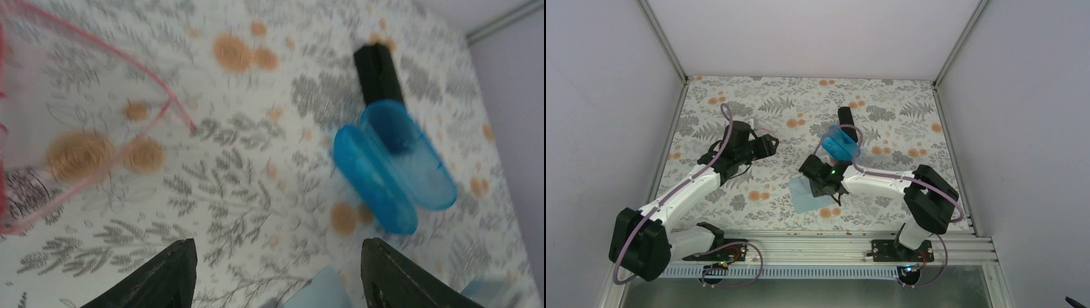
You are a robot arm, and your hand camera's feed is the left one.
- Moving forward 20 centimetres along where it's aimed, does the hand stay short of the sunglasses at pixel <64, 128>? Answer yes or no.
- no
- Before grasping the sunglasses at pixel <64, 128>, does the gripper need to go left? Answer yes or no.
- yes
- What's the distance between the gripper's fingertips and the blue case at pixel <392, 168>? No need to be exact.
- Close to 29 centimetres.
